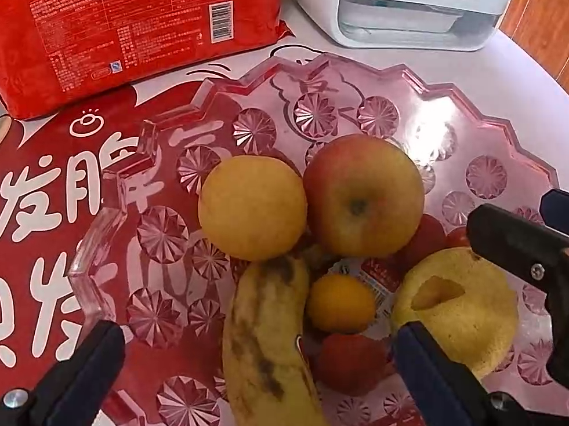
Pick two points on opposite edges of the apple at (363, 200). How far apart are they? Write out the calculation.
Real size ≈ 6.3 cm
Opposite edges: (363, 134), (363, 257)
Size in the image = 257 - 134 = 123 px
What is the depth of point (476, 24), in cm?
31.8
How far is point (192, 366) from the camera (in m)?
0.15
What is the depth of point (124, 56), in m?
0.27
